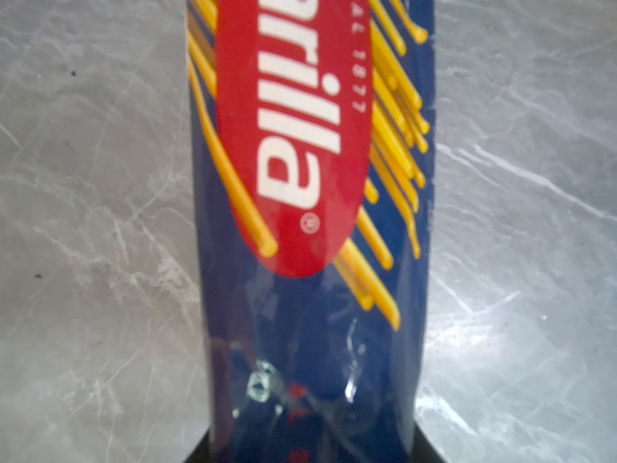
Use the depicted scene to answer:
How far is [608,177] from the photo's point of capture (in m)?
0.101

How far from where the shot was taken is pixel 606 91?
3.86 inches

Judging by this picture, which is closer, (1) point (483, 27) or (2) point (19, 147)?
(1) point (483, 27)

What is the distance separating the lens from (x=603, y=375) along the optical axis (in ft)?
0.360

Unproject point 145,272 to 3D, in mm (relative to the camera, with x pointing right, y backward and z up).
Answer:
(-76, -124, -18)

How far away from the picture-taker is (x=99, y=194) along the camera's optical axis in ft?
0.401

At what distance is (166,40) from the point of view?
0.367 ft

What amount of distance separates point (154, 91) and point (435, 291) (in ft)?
0.486

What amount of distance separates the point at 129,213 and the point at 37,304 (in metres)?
0.066

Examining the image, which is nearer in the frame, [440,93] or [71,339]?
[440,93]

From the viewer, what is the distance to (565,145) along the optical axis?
0.101m

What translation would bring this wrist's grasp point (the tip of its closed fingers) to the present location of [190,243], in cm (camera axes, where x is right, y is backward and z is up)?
(-5.5, -2.5, 4.4)

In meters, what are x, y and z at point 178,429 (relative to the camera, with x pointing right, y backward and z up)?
(-0.064, -0.131, -0.091)

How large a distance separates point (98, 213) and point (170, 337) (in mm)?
64

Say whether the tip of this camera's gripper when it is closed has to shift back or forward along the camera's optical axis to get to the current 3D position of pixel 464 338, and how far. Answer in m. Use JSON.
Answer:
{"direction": "forward", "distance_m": 0.018}

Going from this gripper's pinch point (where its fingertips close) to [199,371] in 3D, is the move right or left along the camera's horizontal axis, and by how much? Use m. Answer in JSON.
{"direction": "left", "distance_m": 0.053}

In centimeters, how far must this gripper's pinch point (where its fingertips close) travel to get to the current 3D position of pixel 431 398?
6.3

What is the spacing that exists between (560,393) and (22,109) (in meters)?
0.270

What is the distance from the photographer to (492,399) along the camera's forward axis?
11.5cm

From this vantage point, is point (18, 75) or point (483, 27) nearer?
point (483, 27)

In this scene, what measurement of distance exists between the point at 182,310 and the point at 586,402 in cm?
18.4

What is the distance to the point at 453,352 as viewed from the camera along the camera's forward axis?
11.4 cm

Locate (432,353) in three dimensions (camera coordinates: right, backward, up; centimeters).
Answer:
(5.5, -11.5, -5.1)

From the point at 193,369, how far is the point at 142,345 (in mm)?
27

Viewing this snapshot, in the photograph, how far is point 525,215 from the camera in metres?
0.106
